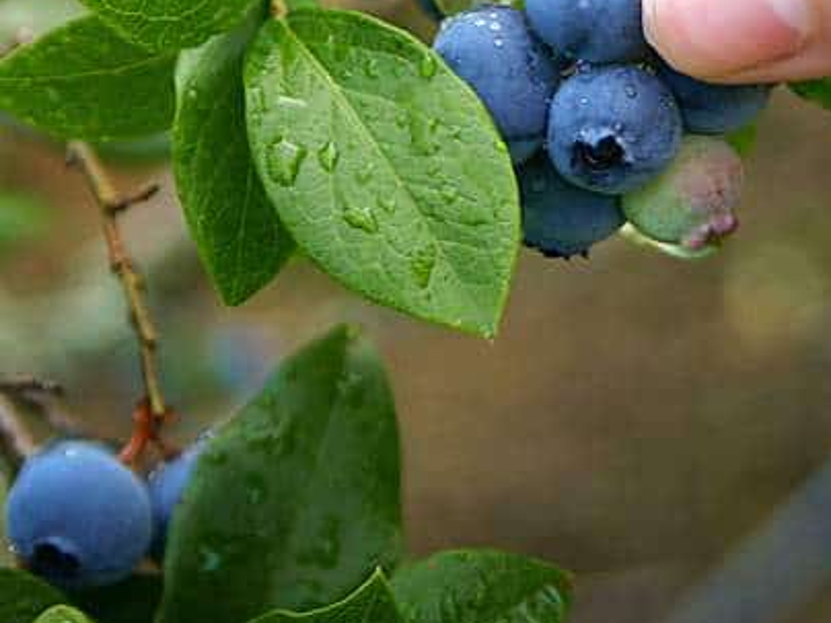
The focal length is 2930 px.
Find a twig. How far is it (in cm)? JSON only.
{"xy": [130, 284], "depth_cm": 29.4}
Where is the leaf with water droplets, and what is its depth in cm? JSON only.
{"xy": [288, 500], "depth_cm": 28.1}
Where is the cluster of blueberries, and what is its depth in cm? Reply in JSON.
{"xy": [564, 44], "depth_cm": 25.9}
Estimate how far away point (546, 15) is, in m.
0.258
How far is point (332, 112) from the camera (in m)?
0.252
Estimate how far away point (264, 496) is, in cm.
28.2
